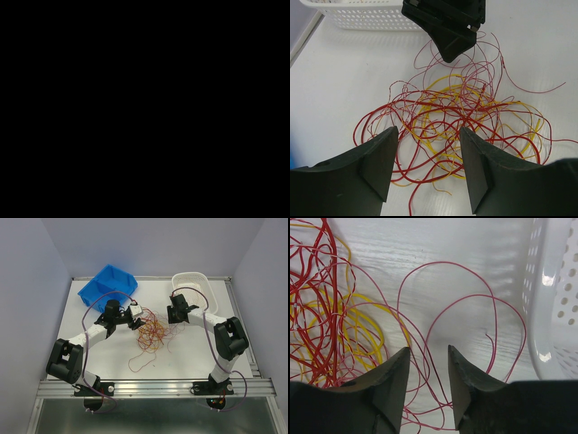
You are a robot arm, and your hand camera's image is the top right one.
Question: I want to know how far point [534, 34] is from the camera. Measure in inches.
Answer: around 13.0 in

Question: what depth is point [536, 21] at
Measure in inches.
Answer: around 13.4 in

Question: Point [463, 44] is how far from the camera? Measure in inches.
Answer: around 9.6 in

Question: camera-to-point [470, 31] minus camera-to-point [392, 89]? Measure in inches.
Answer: around -4.4 in

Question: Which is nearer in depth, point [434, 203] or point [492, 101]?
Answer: point [434, 203]

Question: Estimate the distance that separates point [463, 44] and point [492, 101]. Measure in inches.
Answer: around 4.3 in

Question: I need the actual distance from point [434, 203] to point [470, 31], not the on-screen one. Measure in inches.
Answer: around 9.6 in

